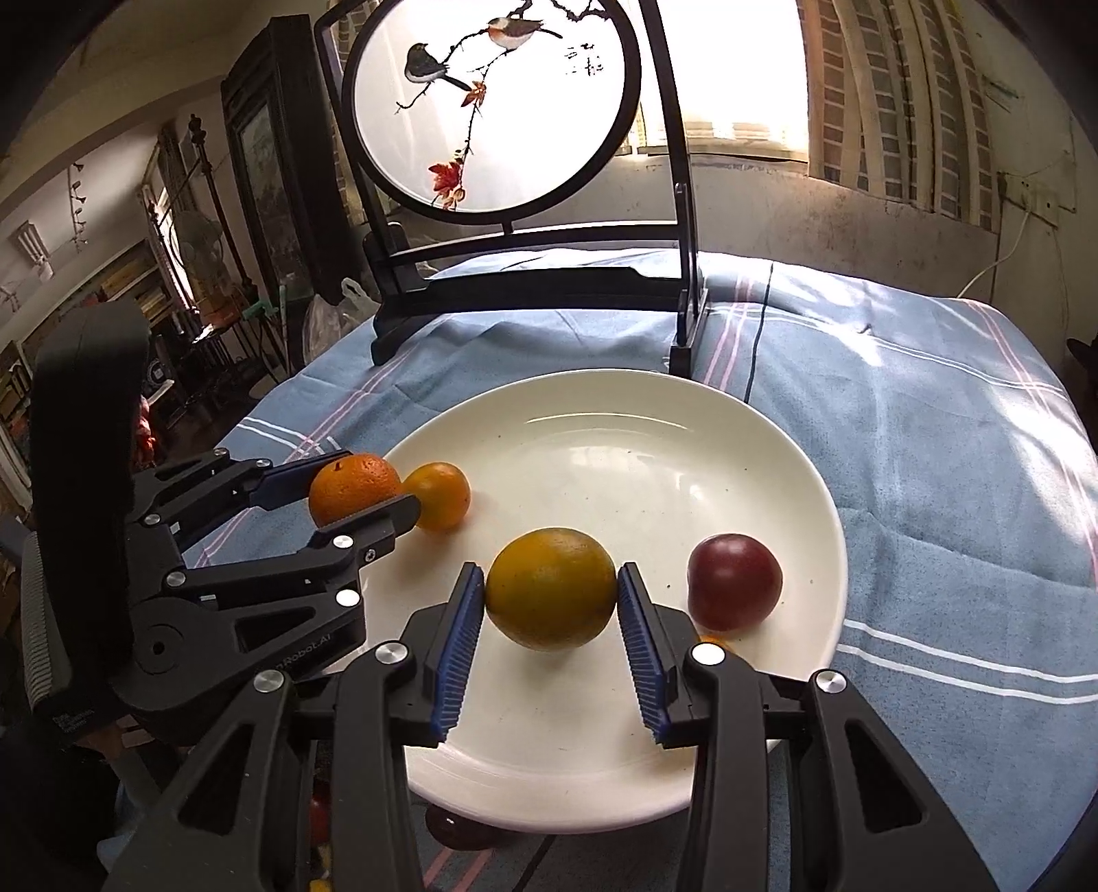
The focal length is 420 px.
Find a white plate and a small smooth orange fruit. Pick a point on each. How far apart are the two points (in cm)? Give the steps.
White plate: at (777, 440), depth ≈ 20.0 cm
Small smooth orange fruit: at (438, 494), depth ≈ 21.5 cm
Offset in the image plane ≈ 18.0 cm
Depth offset = 21.5 - 20.0 = 1.5 cm
Total distance = √(offset in the image plane² + depth offset²) = √(18.0² + 1.5²) = 18.1 cm
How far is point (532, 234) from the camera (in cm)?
34.8
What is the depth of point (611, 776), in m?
0.122
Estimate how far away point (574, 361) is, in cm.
36.4
